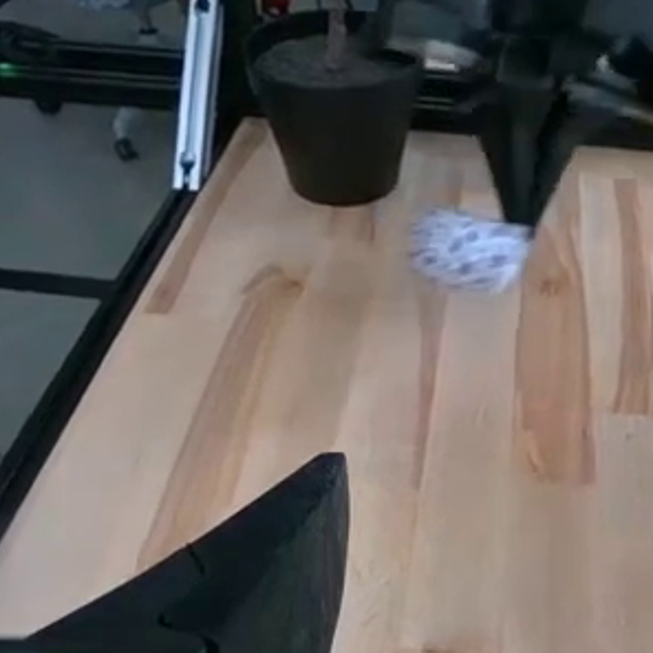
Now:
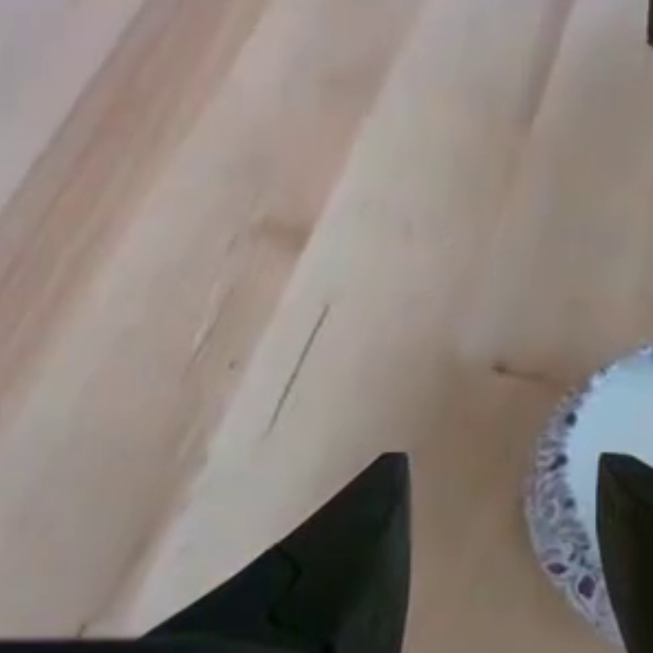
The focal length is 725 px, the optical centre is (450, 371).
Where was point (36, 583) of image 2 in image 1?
out of view
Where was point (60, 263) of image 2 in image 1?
hidden
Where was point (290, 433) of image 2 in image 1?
out of view
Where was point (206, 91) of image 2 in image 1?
[222, 515]
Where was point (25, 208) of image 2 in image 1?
hidden
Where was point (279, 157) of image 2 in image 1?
hidden
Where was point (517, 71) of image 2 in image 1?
[406, 451]
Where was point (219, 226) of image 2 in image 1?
hidden
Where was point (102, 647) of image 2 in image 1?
on the gripper
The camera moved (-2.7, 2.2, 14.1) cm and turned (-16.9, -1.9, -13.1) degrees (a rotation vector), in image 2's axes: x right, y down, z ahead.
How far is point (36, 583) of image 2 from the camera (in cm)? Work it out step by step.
Match in image 1: out of view, so can't triangulate
Depth ≈ 14.7 cm
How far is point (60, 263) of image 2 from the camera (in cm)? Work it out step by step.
Match in image 1: hidden, so can't triangulate
Depth ≈ 17.8 cm
